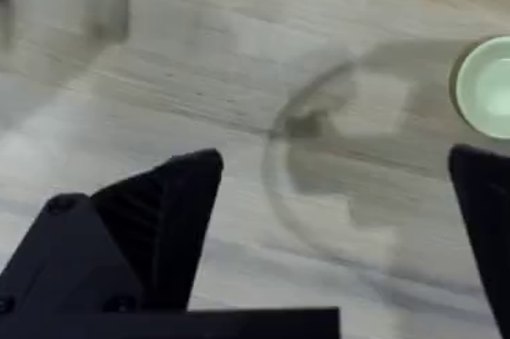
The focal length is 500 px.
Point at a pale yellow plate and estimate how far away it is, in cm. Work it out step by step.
Pixel: (505, 80)
Opposite edges: (505, 37), (505, 137)
Size in pixels = 137 - 37 = 100 px
Real size ≈ 7.8 cm
Distance = focal length × real size / size in pixels = 500 × 7.8 / 100 = 39.0 cm
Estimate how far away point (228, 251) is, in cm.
41.8
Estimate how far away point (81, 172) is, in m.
0.416
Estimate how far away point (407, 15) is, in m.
0.396
